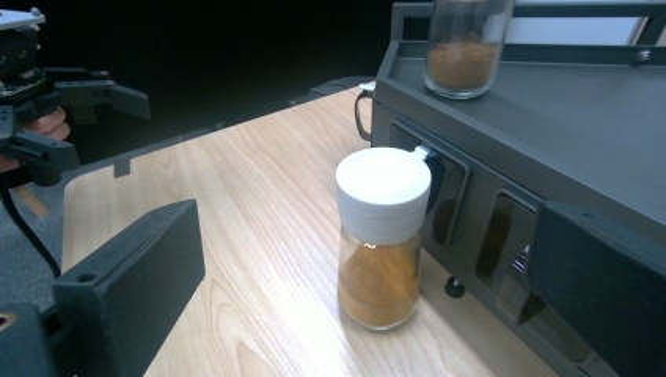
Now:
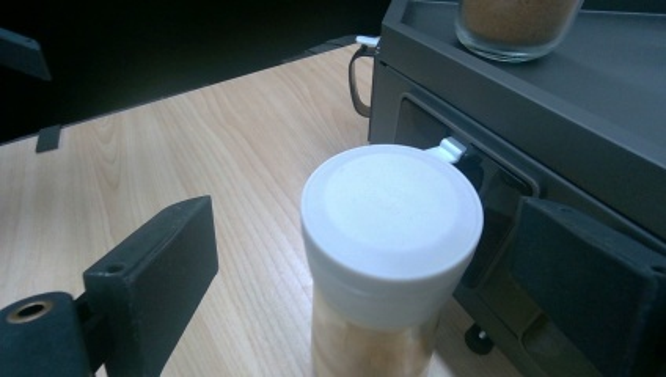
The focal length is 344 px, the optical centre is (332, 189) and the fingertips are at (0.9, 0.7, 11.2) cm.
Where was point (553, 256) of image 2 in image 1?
[470, 167]
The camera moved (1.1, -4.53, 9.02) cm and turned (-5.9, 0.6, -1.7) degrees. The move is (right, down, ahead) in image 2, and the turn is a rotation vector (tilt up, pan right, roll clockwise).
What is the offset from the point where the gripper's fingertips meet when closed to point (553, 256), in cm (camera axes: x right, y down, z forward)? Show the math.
Same point in image 1: (470, 167)
Lens distortion: small
Corrected for the turn = (470, 167) rotated by (5.9, -0.6, 1.7) degrees = (468, 135)
Parallax in y = 135 - 256 = -121 px
Pixels from centre = 135 - 189 = -54 px
Depth = (focal length * move down - pixels from centre * move ahead) / parallax = (344 * (-4.53) - (-54) * 9.02) / (-121) = (-1558.32 - (-487.08)) / (-121) = -1071.24 / (-121) = 8.9 cm
Right of the camera = (x - centre x) * depth / focal length = (553 - 332) * 8.9 / 344 = 5.7 cm
Down from the camera = (y - centre y) * depth / focal length = (256 - 189) * 8.9 / 344 = 1.7 cm
From the fingertips = (right, down, depth) - fingertips = (5.7, 1.7, 8.9) - (0.9, 0.7, 11.2) = (4.8, 1.0, -2.3) cm
Between the fingers? maybe
